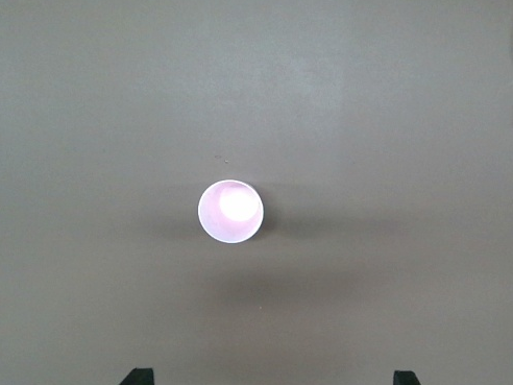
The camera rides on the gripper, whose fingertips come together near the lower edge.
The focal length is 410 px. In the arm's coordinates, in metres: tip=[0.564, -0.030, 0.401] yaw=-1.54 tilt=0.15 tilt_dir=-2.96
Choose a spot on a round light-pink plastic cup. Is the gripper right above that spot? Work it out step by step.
Round light-pink plastic cup: at (229, 206)
Going straight down, the gripper lands at: (287, 202)
Gap right in the image ~ -0.078 m
Gap up in the image ~ -0.001 m
Image right, in the arm's axes = (cos(yaw), sin(yaw)) = (cos(-1.54), sin(-1.54)) = (0.031, -1.000)
Image up, in the arm's axes = (-sin(yaw), cos(yaw)) = (1.000, 0.031)
Move = gap right * image right + gap up * image up = -0.078 * (0.031, -1.000) + (-0.001) * (1.000, 0.031) = (-0.003, 0.078) m
Goal = tip + move = (0.564, -0.030) + (-0.003, 0.078) = (0.561, 0.048) m
Distance to move = sqrt((-0.003)**2 + 0.078**2) = 0.078 m
Lined up (within 0.02 m)? 0.078 >= 0.02, so no
